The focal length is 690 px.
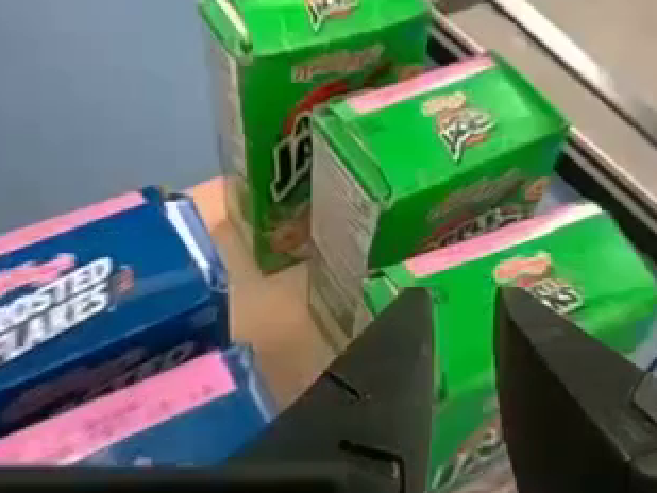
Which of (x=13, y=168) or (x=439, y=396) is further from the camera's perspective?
(x=13, y=168)

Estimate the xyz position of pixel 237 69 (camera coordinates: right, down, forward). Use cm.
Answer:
(-2.9, -5.8, 22.8)

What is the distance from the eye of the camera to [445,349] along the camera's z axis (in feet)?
0.527

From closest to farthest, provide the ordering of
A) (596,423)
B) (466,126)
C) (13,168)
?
(596,423)
(466,126)
(13,168)

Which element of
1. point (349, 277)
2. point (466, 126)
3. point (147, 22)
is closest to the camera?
point (466, 126)

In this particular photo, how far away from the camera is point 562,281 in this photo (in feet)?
0.554

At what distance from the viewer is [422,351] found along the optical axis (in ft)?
0.271

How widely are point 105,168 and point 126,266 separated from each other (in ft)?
0.852

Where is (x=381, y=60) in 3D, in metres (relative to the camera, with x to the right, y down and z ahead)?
(0.020, -0.068, 0.250)

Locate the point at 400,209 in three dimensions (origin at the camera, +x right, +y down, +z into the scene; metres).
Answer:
(0.021, -0.011, 0.196)

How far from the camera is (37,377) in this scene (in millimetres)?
156

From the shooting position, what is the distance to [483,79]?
216 millimetres

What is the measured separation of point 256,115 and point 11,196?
208 mm

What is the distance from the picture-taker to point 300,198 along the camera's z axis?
0.286m

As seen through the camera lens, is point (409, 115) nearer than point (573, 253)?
No

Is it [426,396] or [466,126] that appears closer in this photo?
[426,396]

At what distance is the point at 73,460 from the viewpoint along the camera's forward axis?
0.472 ft

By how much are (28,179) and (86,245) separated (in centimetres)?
26.0

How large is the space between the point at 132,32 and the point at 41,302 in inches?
14.45

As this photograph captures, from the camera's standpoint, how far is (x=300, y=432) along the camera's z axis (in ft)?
0.214

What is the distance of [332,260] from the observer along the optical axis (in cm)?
24.0

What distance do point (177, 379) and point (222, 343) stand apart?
27 millimetres

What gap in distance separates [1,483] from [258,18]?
208 mm
